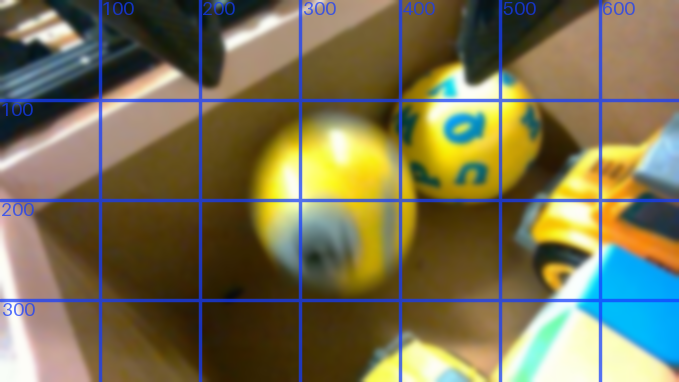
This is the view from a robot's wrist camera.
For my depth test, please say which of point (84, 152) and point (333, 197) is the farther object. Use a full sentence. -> Between point (84, 152) and point (333, 197), the greater distance from the camera belongs to point (333, 197).
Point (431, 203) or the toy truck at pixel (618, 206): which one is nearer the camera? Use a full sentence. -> Depth-wise, of point (431, 203) and the toy truck at pixel (618, 206), the nearer is the toy truck at pixel (618, 206).
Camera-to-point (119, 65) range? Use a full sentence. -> The z-distance from the camera to point (119, 65) is 11.9 in.
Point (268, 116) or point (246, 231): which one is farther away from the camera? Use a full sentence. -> Between point (268, 116) and point (246, 231), the more distant from the lens is point (246, 231).
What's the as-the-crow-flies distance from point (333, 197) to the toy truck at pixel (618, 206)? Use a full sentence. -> The distance separating point (333, 197) and the toy truck at pixel (618, 206) is roughly 3.8 in.
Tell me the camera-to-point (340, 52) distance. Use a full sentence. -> Point (340, 52) has a depth from the camera of 5.0 in.
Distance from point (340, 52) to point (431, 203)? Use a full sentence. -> The 3D distance between point (431, 203) and point (340, 52) comes to 3.7 in.
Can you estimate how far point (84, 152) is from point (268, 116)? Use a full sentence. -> The vector from point (268, 116) to point (84, 152) has a length of 2.2 in.
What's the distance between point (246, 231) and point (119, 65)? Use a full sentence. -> Going straight from point (246, 231) to point (119, 65) covers 9.9 in.
